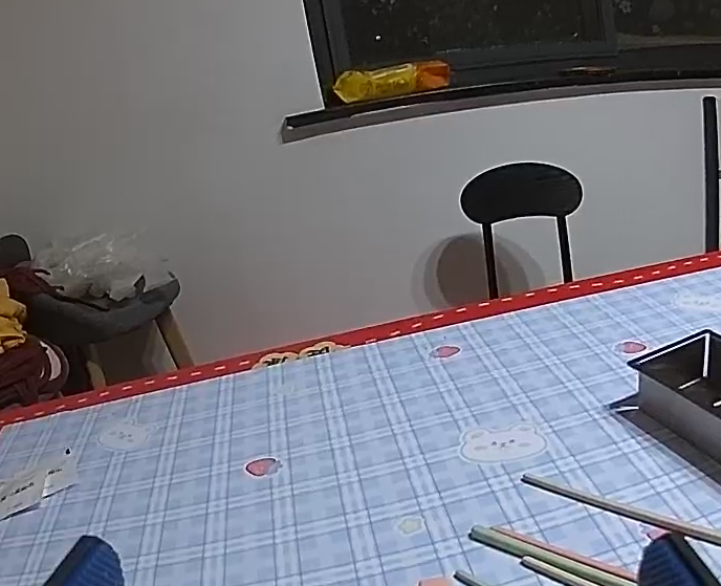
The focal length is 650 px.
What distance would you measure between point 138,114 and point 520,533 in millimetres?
1189

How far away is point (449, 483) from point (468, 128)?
3.582 feet

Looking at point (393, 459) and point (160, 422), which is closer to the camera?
point (393, 459)

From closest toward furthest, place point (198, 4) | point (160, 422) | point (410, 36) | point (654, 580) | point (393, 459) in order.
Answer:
point (654, 580) < point (393, 459) < point (160, 422) < point (198, 4) < point (410, 36)

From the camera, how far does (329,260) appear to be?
143.4cm

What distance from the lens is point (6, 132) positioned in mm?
1226

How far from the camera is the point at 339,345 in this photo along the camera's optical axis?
0.691 meters

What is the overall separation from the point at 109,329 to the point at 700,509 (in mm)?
978

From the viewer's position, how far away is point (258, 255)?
55.18 inches

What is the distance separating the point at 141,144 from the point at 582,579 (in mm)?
1233

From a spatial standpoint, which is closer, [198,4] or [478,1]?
[198,4]

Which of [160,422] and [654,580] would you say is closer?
[654,580]

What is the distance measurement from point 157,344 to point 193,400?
28.92 inches

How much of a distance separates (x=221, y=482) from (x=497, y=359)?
278 mm

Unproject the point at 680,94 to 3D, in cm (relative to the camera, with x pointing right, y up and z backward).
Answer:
(79.7, 52.0, -143.8)

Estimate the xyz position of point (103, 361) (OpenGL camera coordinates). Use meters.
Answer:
(-0.541, -0.133, -1.276)

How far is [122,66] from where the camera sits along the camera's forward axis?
1.239m

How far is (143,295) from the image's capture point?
114.8cm

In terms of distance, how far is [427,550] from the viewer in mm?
379

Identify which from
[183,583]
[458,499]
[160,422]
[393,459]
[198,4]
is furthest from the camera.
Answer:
[198,4]

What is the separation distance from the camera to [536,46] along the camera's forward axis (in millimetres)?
1464

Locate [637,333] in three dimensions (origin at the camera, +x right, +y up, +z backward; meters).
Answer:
(0.272, -0.036, -0.594)

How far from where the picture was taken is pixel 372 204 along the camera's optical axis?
1413mm
